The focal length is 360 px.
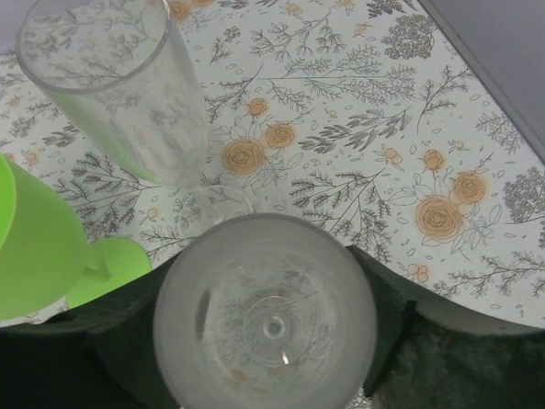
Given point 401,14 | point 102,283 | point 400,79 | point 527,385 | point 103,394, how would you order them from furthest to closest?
point 401,14 > point 400,79 > point 102,283 > point 103,394 > point 527,385

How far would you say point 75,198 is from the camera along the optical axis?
33.2 centimetres

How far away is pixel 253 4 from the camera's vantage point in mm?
406

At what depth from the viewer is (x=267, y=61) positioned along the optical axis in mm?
377

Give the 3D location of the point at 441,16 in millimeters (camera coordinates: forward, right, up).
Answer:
(393, 185, 207)

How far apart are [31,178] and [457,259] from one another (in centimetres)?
30.1

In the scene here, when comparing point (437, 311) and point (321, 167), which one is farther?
point (321, 167)

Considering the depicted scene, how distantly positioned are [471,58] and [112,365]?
0.43 metres

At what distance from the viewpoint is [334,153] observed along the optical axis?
1.099 ft

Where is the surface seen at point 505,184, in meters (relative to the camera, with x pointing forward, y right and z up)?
(0.316, 0.207, 0.018)

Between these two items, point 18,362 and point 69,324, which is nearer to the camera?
point 18,362

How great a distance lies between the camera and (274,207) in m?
0.32

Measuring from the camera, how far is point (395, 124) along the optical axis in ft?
1.12

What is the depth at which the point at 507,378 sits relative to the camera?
5.0cm

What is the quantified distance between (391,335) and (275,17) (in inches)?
15.41

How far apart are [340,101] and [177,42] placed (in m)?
0.25

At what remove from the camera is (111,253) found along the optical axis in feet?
1.01
